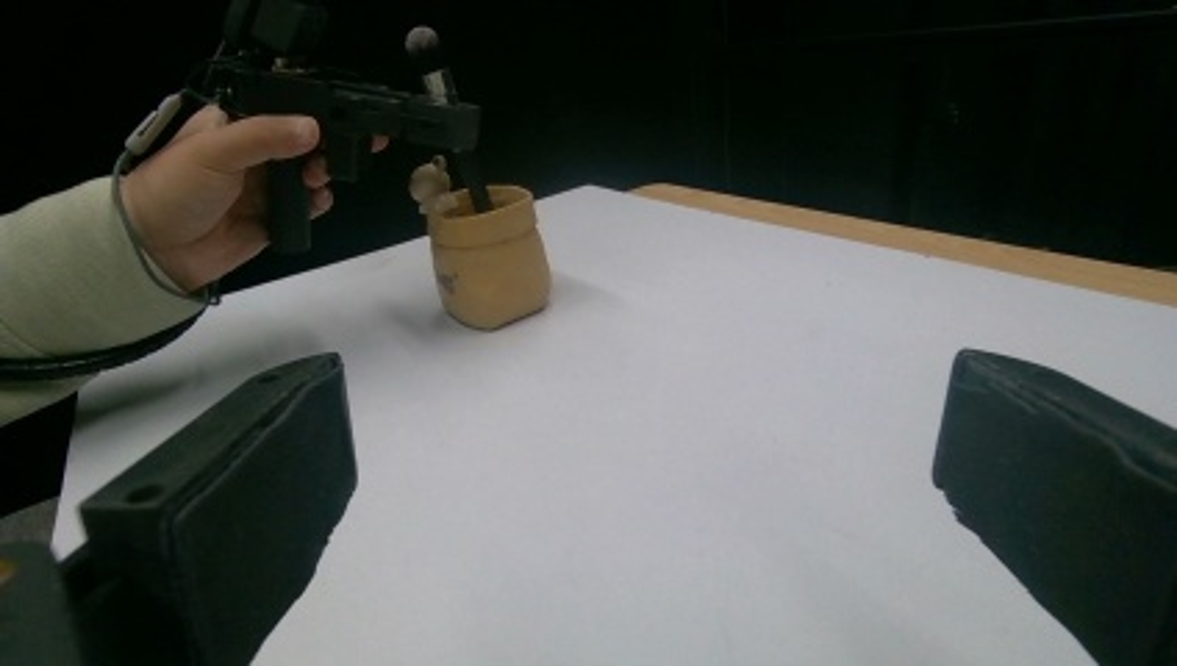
the cup measured width - 7.3 centimeters
the cup distance from viewpoint - 38.1 centimeters
